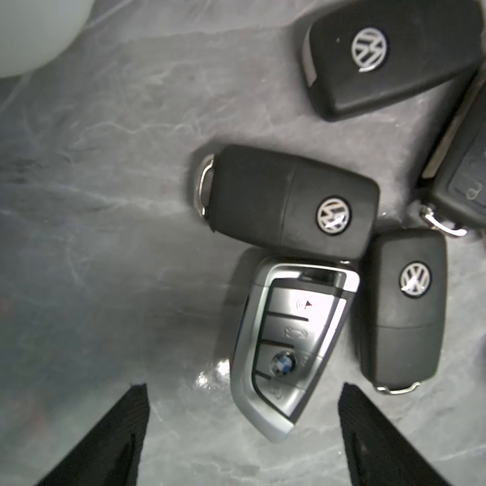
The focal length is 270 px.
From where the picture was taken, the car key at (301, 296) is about 10.4 cm away.
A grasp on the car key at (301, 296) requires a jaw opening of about 3.6 cm.
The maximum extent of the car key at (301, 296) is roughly 6.4 cm.
